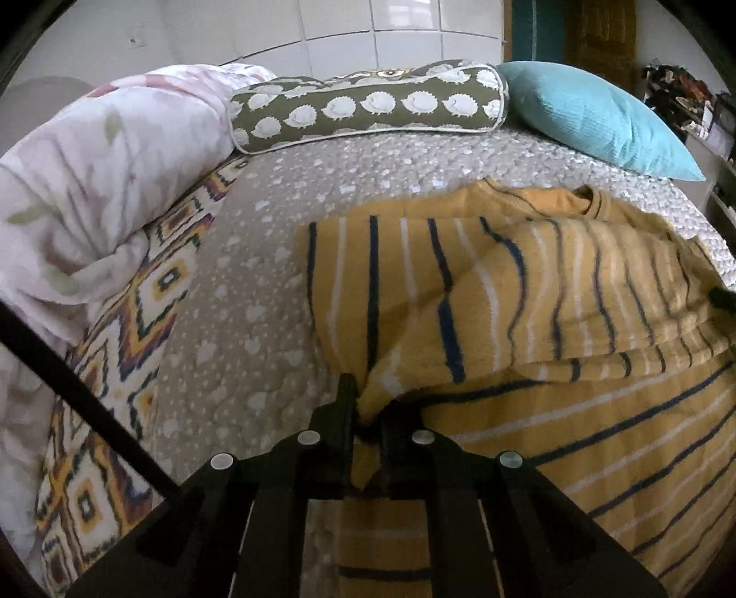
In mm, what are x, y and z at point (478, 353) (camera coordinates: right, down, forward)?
(46, 18, 108)

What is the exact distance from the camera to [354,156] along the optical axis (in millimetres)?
314

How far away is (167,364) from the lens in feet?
0.538

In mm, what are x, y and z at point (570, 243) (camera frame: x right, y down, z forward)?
(128, -41, 140)

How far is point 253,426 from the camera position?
5.37 inches

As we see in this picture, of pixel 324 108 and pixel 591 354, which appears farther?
pixel 324 108

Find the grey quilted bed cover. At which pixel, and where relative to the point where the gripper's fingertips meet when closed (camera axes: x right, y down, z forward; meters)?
(257, 285), offset (-0.080, -0.052, 0.069)

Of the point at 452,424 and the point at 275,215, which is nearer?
the point at 452,424

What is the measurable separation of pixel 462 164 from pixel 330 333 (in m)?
0.261

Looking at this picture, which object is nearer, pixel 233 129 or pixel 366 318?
pixel 366 318

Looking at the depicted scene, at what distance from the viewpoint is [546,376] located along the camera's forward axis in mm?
120

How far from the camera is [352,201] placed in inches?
10.00

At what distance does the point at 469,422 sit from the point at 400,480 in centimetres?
6.5

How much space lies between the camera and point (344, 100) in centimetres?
29.3

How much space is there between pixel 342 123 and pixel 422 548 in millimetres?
423

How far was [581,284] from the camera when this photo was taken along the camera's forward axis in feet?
0.419

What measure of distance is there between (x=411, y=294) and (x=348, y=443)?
0.297ft

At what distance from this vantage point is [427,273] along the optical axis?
6.11 inches
